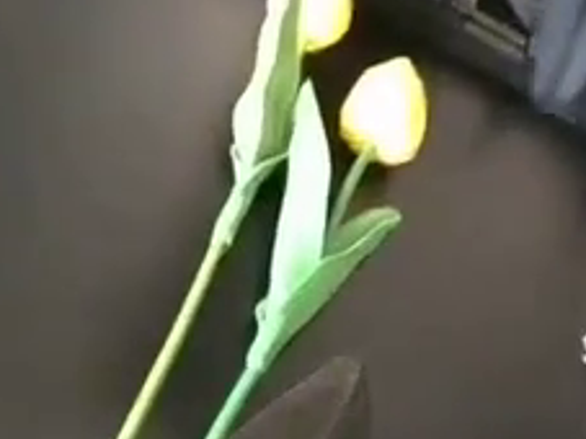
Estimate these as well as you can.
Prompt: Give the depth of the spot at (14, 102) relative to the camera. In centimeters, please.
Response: It's roughly 29.4 cm from the lens.

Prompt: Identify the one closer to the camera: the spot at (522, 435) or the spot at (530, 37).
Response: the spot at (522, 435)

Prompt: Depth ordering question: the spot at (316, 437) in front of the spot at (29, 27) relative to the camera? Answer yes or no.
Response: Yes

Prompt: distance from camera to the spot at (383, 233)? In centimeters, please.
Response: Depth: 31.6 cm.

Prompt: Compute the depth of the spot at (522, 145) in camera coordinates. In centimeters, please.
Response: The spot at (522, 145) sits about 39.0 cm away.

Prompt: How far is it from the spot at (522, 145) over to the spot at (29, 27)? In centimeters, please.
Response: About 21.7 cm.

